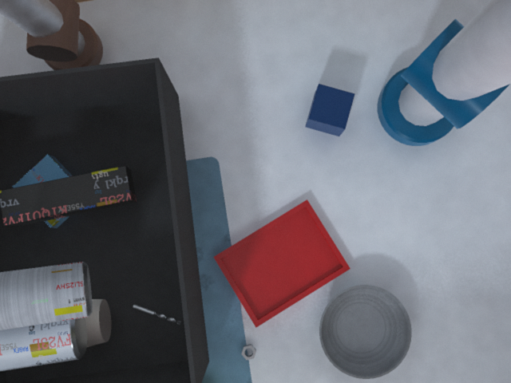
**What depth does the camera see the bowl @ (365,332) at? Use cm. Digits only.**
78.0

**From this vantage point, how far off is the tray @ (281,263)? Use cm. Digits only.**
78.8

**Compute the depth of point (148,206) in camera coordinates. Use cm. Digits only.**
79.5

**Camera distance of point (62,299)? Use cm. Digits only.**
60.4

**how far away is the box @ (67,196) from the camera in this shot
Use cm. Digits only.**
73.1

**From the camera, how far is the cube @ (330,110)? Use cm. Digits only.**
75.9

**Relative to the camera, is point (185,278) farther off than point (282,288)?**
no

